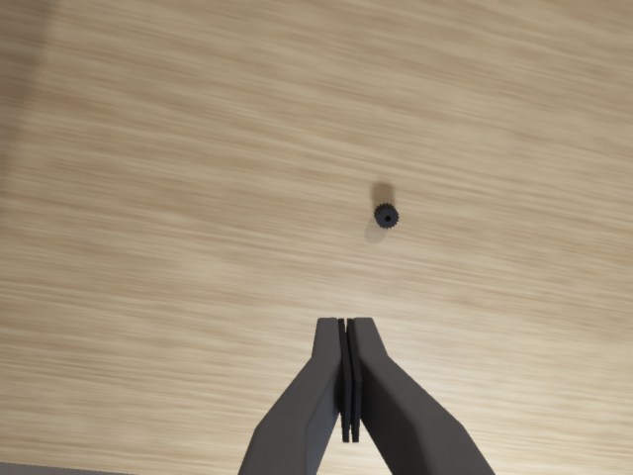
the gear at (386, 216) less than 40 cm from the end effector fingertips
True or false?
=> true
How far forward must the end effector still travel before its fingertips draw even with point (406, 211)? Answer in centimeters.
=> 22.0 cm
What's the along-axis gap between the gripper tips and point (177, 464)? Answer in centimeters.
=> 22.4 cm
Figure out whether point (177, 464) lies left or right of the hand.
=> left
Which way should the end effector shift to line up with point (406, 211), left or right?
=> right
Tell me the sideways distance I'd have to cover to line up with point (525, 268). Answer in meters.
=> right 0.190 m
